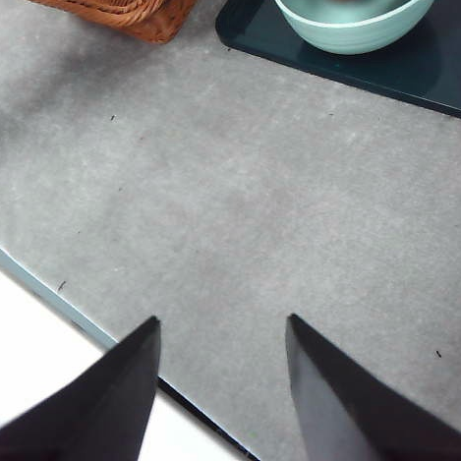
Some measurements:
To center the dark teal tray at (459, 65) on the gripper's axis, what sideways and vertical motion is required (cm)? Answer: Go 16.5 centimeters right and 6.3 centimeters up.
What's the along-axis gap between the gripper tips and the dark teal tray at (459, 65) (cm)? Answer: Approx. 22.4 centimeters.
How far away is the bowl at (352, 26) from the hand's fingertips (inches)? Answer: 9.2 inches.
